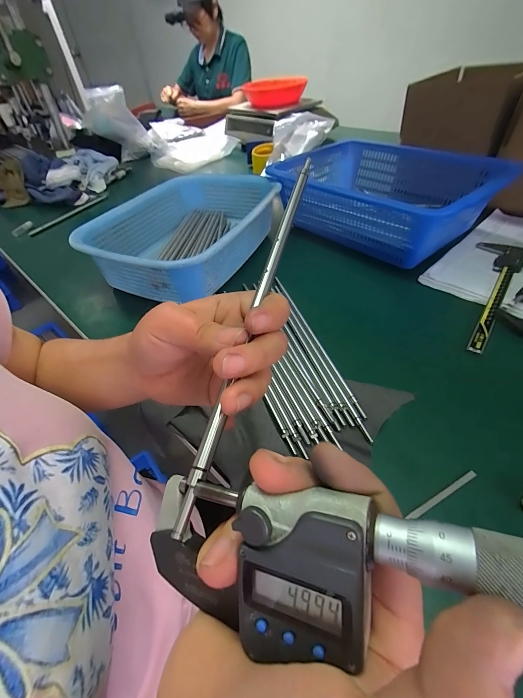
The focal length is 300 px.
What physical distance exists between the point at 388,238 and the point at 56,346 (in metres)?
0.470

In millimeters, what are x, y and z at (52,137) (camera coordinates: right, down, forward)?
(-739, -741, 1088)

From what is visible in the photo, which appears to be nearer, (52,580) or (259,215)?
(52,580)

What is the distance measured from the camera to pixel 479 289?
436 millimetres

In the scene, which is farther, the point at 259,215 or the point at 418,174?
the point at 418,174

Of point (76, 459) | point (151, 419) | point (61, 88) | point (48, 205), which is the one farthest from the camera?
point (61, 88)

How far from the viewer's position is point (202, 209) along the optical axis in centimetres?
63.8

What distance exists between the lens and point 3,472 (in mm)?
148

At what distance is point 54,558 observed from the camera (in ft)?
0.488

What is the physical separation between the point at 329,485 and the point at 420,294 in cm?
44.7

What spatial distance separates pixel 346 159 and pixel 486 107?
1.079ft

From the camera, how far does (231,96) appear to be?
1.269 m

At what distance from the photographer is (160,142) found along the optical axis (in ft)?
3.263

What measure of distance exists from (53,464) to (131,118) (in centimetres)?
110.8

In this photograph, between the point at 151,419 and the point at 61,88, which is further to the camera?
the point at 61,88

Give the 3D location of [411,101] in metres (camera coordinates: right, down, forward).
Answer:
(0.328, -0.538, 0.688)

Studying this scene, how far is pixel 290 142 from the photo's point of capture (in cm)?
82.1

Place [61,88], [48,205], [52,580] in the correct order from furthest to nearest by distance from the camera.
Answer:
1. [61,88]
2. [48,205]
3. [52,580]

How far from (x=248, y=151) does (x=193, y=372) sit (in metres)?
0.956

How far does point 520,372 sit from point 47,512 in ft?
1.663

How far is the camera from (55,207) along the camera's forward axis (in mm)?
756

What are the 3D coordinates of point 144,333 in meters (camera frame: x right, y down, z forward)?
(-0.067, -0.008, 0.173)

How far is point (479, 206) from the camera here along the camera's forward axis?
0.505 meters
